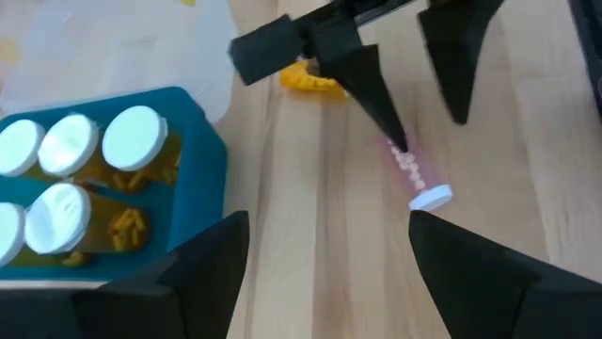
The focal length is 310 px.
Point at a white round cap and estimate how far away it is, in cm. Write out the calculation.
Pixel: (59, 212)
Edge pixels: (45, 254), (69, 184)
Size in the image = √((69 − 45)² + (254 − 184)²) = 74 px
Physical size ≈ 4.4 cm
Distance = focal length × physical size / size in the image = 310 × 4.4 / 74 = 18.4 cm
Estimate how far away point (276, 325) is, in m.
0.20
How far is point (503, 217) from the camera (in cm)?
19.2
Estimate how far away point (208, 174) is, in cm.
21.9
